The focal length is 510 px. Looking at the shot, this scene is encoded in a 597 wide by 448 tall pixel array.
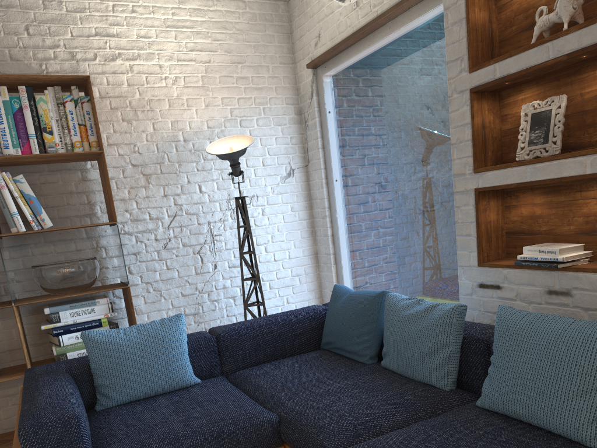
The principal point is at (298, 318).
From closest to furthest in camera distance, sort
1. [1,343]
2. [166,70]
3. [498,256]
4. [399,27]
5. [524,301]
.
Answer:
[524,301] < [498,256] < [399,27] < [1,343] < [166,70]

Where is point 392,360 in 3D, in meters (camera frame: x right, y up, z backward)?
(0.47, -0.21, -2.52)

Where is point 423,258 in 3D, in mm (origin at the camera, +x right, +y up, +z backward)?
(794, 385, -3226)

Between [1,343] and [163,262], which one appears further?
[163,262]

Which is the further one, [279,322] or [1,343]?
[1,343]

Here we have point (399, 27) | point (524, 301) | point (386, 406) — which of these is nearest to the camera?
point (386, 406)

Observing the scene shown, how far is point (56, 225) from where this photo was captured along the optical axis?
337 centimetres

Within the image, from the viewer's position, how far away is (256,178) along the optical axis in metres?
3.94

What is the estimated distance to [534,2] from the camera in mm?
2131

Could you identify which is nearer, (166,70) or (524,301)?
(524,301)

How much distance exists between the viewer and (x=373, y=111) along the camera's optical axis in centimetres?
338

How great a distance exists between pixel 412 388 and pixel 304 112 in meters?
2.63

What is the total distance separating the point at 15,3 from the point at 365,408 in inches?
126

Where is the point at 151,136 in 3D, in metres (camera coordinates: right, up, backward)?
(-1.03, 1.27, -3.56)

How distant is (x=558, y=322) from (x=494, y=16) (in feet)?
4.85

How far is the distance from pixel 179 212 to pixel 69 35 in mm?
1281

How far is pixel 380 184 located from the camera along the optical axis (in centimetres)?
347

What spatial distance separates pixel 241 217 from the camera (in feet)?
12.9

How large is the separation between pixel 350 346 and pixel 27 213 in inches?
80.1

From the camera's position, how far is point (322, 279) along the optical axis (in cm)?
426

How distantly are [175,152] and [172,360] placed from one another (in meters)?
1.74

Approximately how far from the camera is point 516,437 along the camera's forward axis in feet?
5.63

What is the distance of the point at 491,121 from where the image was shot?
2.37m
